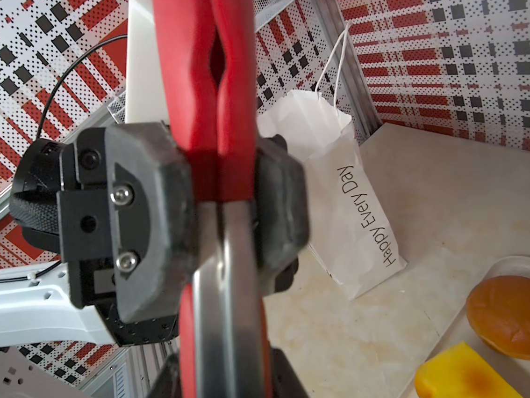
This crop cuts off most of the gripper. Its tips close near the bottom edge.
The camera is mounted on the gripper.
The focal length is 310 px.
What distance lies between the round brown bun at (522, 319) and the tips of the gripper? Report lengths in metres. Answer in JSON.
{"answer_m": 0.437}
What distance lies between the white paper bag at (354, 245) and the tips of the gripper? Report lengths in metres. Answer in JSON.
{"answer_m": 0.428}
